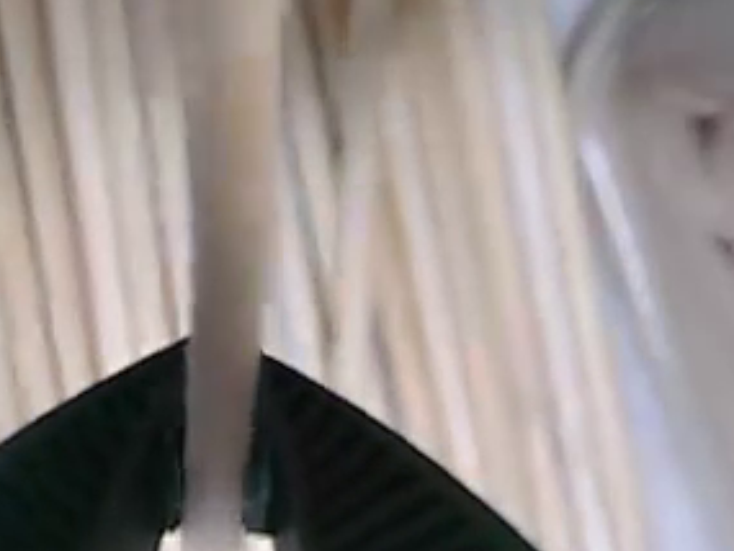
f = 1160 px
How much is the distance from the spot at pixel (x=27, y=539) to the spot at pixel (x=348, y=354) in centimetres?
Answer:
9.1
How much is the distance from the spot at pixel (x=21, y=34) to the spot at pixel (x=645, y=274) in centimetres?
Answer:
10.4
How much is the distance from the spot at pixel (x=52, y=225) to the spot at pixel (x=300, y=70) in centimetres?
Answer:
4.3
please estimate depth for the spot at pixel (x=52, y=225)
(Unit: centimetres)
Answer:
16.5
Which is at a greater distance from the camera, the spot at pixel (x=21, y=34) or the spot at pixel (x=645, y=274)?
Answer:
spot at pixel (x=645, y=274)
When you look at this photo, can you tell me which of the two, the spot at pixel (x=300, y=70) or the spot at pixel (x=27, y=539), is positioned farther away from the camera that took it?
Answer:
spot at pixel (x=300, y=70)
what is distance of the spot at pixel (x=348, y=354) to the camera
(Unit: centimetres)
Answer:
18.5
